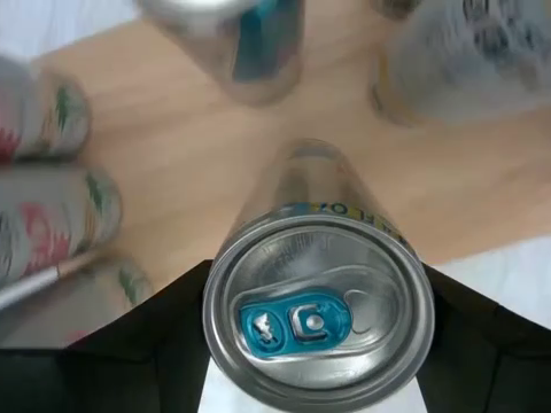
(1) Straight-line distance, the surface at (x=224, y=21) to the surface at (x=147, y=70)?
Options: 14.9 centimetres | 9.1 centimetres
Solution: 14.9 centimetres
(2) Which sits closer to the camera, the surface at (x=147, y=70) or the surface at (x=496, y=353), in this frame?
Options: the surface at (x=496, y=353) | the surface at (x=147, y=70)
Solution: the surface at (x=496, y=353)
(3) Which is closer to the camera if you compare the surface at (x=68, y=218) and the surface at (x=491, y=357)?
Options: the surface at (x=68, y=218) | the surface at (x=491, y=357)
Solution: the surface at (x=491, y=357)
